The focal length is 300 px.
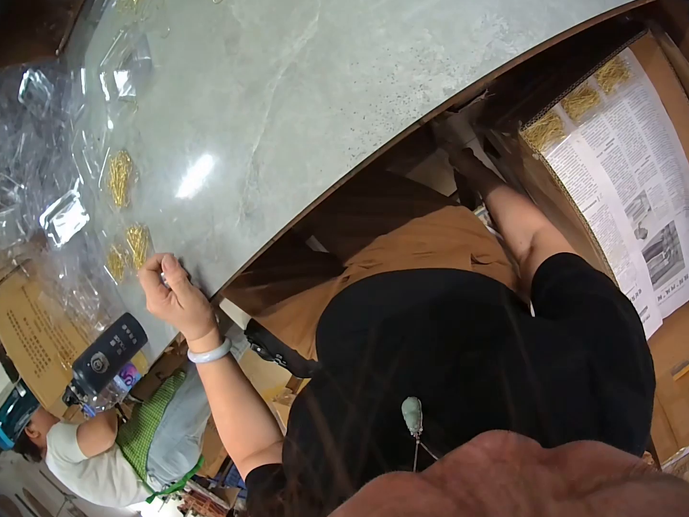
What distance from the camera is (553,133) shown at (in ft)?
1.047

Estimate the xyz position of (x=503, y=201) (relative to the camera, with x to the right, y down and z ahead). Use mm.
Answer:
(241, -89, 398)

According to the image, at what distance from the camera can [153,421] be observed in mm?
649

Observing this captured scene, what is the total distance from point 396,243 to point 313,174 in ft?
0.610

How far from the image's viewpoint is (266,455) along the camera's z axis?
31.3 cm

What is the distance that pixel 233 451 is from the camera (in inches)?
12.21

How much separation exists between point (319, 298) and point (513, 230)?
12.41 inches

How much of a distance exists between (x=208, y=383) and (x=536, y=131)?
55.2cm

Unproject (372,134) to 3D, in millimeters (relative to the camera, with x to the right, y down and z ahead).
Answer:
(19, -89, 196)

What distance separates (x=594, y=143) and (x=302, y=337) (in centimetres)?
58.1

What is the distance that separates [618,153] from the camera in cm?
28.6

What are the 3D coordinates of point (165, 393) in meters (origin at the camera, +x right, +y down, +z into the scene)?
(-0.586, 0.424, 0.744)

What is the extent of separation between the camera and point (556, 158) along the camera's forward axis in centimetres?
33.3

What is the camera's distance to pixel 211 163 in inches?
9.60

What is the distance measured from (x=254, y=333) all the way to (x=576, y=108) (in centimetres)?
79.2

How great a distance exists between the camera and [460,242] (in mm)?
366

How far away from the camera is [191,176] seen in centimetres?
25.5

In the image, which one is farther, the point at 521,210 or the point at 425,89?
the point at 521,210

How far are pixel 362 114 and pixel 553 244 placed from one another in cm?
26.7
